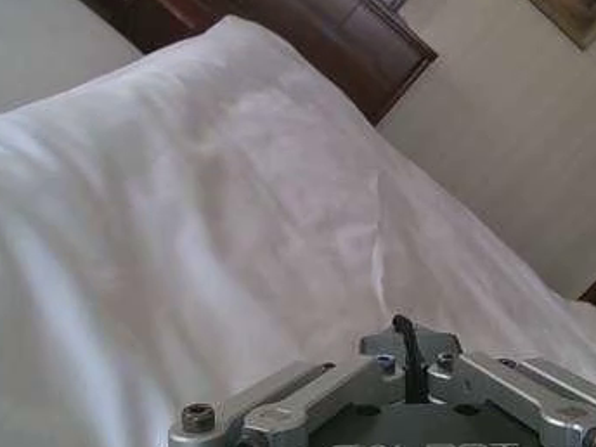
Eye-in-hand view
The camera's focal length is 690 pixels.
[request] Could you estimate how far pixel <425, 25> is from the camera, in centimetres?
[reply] 330.5 cm
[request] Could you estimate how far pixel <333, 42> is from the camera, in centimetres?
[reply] 291.7 cm
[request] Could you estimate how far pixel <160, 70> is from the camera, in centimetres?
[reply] 77.9 cm
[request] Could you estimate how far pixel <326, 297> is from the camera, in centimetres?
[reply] 49.9 cm
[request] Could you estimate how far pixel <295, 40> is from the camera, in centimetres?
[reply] 292.5 cm
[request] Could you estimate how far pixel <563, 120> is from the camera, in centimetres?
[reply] 340.6 cm
